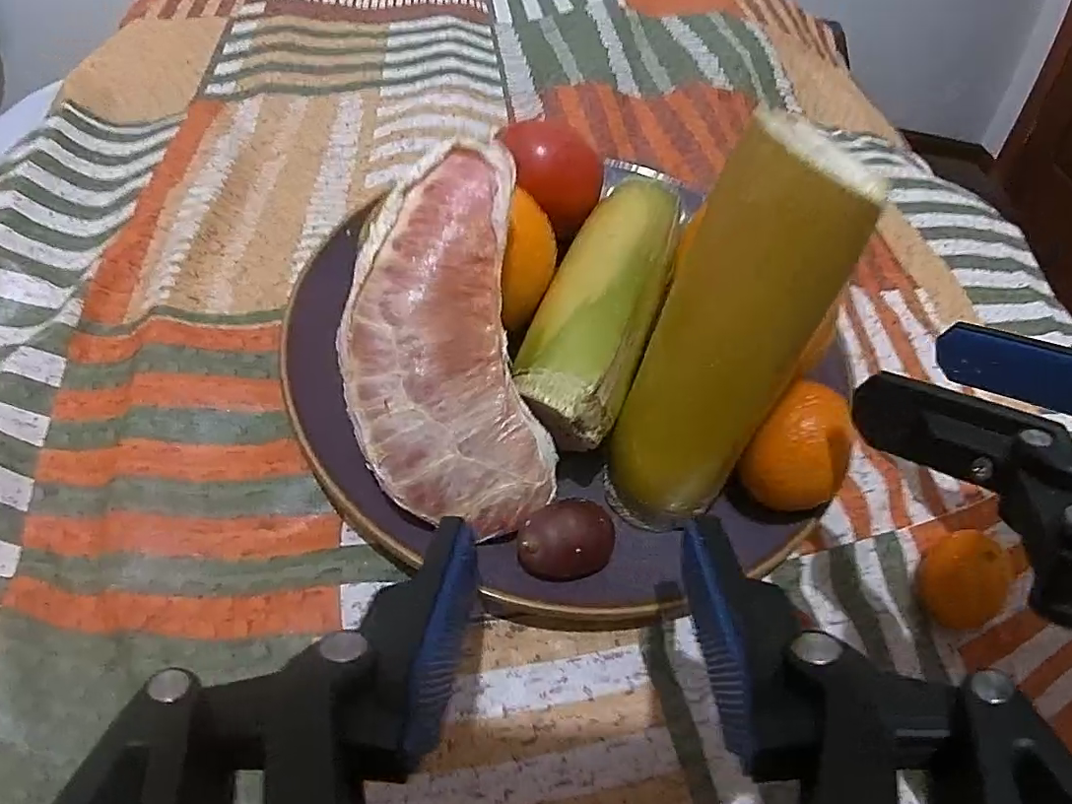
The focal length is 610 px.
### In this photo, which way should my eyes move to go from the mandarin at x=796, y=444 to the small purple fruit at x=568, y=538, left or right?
Left

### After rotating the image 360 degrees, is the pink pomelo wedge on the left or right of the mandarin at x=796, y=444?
Left

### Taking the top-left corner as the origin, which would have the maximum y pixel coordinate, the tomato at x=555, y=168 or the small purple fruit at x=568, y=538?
The small purple fruit

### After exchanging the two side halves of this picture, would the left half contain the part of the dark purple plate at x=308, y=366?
No

